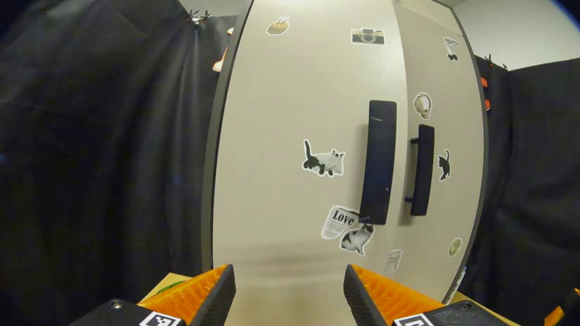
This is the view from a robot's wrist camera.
range to the surface at column 136, row 50: 0.52 metres
lens-to-grey shoe cabinet seen at column 306, row 195 distance: 0.25 metres
depth to the surface at column 262, row 60: 0.28 metres
the surface at column 213, row 135 camera distance: 0.29 metres
